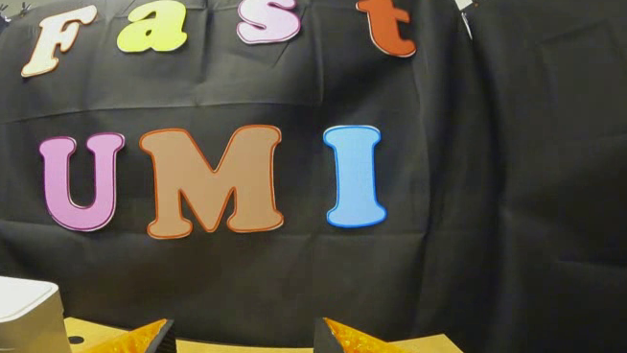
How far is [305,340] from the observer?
0.696 m

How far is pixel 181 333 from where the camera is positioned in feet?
2.153

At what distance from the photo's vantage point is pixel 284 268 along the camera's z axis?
2.334 feet

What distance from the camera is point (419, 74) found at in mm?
872

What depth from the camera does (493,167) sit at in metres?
0.854

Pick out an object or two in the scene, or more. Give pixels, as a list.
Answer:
- bin (7, 328)

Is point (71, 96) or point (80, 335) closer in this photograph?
point (80, 335)

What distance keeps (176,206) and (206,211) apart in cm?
7.4

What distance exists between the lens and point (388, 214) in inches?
30.22

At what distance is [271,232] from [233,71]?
48.0cm

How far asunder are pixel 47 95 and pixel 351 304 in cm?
109.9

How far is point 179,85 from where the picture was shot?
0.752m

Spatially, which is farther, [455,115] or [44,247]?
[455,115]

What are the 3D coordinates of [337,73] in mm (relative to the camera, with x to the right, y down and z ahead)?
(76, -311, 810)

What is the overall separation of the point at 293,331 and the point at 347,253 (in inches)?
10.10

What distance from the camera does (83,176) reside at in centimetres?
66.8

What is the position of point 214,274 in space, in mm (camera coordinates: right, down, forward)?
(-228, 262, 686)
